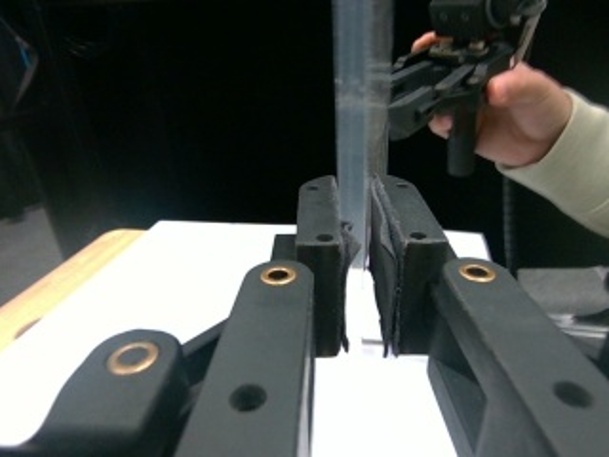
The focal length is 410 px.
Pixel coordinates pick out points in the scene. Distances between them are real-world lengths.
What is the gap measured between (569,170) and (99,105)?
143.4 centimetres

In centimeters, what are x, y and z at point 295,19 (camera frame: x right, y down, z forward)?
(-1.9, -48.7, 96.5)

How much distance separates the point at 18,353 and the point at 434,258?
1.572 ft

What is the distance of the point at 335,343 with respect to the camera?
0.289ft

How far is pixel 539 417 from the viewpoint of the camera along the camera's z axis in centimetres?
4.6

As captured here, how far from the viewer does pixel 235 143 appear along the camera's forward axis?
120.8cm

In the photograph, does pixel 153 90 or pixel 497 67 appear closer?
pixel 497 67

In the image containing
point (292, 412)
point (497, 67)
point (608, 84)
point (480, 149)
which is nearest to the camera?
point (292, 412)

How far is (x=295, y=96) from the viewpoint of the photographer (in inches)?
40.91

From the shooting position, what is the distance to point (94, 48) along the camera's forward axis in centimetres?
132.2

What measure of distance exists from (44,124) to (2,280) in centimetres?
79.6

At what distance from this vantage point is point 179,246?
0.609m

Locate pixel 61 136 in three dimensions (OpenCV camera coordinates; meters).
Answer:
(-0.815, -0.311, 1.430)

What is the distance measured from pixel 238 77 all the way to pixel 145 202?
24.94 inches

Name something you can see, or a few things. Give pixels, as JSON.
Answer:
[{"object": "panel", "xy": [360, 115]}]

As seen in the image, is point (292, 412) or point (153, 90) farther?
point (153, 90)

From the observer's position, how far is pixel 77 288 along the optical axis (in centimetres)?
55.8

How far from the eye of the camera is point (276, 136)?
44.04 inches
